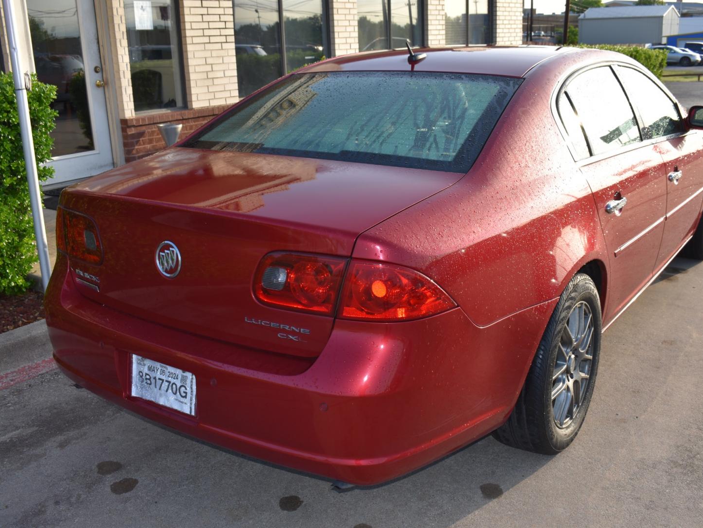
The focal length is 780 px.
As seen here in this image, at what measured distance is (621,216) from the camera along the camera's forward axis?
3507 mm

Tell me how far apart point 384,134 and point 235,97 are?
7047 millimetres

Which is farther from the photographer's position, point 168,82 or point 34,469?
point 168,82

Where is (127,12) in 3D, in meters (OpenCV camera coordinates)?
(-2.42, -2.71, 8.41)

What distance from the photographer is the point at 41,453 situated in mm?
3341

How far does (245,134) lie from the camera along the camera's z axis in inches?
135

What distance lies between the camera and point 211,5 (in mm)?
9198

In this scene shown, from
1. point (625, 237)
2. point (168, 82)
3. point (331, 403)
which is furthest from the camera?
point (168, 82)

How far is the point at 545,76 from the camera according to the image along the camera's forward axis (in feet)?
10.8

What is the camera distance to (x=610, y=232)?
11.1 ft

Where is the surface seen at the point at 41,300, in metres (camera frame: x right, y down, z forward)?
(-1.98, 0.24, 4.98)

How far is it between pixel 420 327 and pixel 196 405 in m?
0.80

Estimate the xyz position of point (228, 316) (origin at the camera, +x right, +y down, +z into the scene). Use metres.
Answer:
(-0.40, 0.17, 2.49)

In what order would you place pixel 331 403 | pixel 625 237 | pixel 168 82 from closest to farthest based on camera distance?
1. pixel 331 403
2. pixel 625 237
3. pixel 168 82

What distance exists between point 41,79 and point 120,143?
1.01 meters

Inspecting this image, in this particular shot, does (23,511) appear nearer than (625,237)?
Yes

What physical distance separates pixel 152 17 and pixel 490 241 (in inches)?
283

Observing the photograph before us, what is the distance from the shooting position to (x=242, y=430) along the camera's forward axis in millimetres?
2486

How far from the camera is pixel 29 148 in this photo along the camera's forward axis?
14.7 ft

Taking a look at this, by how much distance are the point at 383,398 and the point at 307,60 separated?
9.49 meters

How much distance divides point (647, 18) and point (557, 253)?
68108 millimetres

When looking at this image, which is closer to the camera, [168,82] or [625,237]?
[625,237]

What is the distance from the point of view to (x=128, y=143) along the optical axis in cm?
832
